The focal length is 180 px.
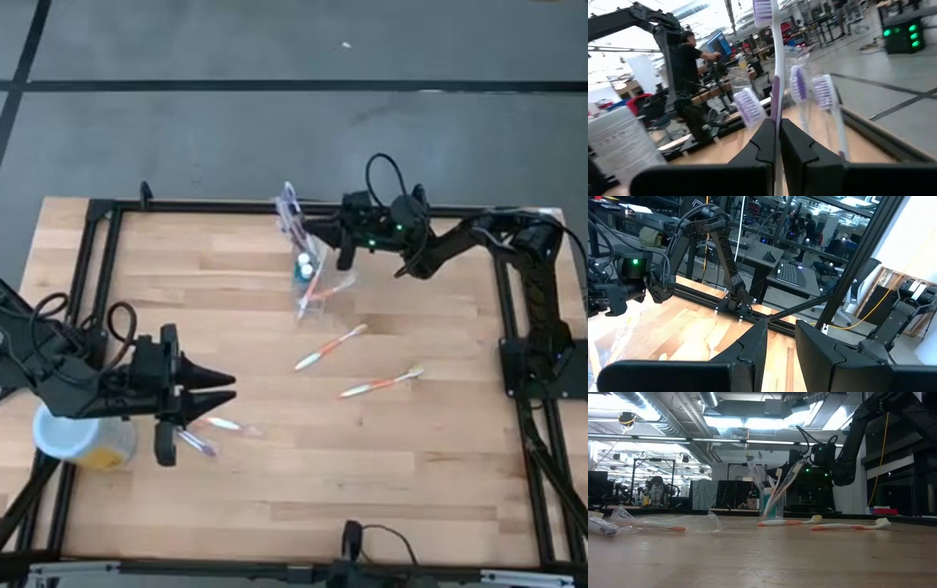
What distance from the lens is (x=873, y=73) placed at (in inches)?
101.80

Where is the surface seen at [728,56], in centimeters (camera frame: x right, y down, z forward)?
(-58.6, -72.0, 316.1)

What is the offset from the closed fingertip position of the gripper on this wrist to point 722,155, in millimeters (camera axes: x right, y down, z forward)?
(-110, 129, 338)

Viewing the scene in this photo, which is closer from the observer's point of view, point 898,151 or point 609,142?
point 898,151

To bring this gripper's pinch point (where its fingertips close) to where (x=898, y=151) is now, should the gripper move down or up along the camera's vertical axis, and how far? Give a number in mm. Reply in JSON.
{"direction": "down", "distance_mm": 52}

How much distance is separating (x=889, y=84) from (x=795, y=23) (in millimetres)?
4070

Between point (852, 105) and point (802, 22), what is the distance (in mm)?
4264

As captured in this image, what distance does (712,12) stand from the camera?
4.965 meters

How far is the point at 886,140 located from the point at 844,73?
10.321 ft

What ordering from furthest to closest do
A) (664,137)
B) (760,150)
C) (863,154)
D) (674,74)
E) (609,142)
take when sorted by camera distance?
1. (664,137)
2. (674,74)
3. (609,142)
4. (863,154)
5. (760,150)

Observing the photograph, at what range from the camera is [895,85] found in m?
2.046

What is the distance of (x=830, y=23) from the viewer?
217.57 inches

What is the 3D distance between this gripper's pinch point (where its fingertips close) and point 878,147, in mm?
225

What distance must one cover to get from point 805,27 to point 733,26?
2265mm

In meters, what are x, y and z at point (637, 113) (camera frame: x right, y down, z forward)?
(-2.390, 0.317, 3.384)

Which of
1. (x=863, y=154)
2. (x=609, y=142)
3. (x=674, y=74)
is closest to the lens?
(x=863, y=154)

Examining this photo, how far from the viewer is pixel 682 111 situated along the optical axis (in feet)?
1.678

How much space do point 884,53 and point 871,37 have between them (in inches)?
62.57

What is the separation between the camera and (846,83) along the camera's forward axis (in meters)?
2.693

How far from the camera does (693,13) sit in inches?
193.12

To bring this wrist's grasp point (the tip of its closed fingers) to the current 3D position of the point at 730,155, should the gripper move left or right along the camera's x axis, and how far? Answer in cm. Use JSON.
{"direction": "left", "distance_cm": 8.8}

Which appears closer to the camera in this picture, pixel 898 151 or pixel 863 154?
pixel 898 151

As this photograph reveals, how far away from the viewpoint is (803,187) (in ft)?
0.208

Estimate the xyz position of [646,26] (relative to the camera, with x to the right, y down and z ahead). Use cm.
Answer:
(-31.6, -19.3, 48.2)

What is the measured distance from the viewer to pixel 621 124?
0.435 meters

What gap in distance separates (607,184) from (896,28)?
11.866ft

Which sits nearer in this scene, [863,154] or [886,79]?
[863,154]
